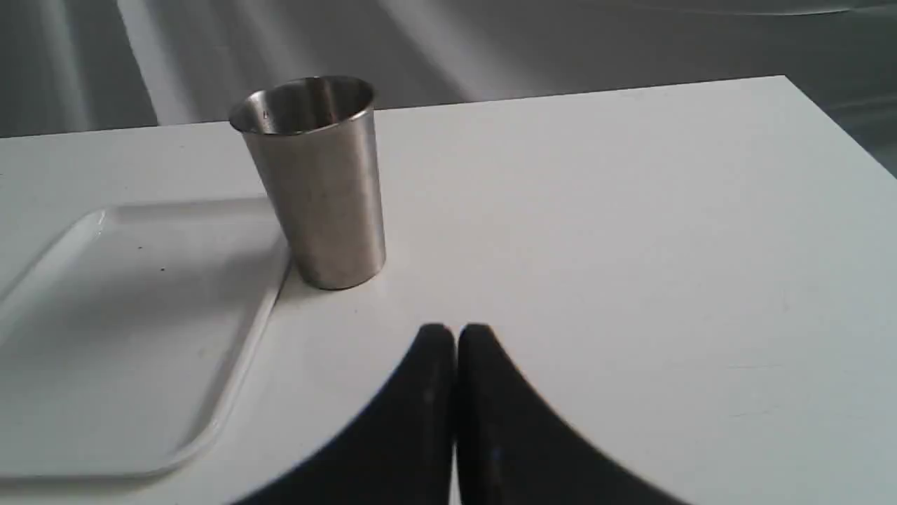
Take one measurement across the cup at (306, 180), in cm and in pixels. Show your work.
Physical size ≈ 13.8 cm
Endpoints: (300, 79), (314, 286)
Apparent size = √((314 − 300)² + (286 − 79)²) = 207 px
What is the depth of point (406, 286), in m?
0.419
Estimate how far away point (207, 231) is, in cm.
49.6
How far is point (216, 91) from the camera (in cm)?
103.5
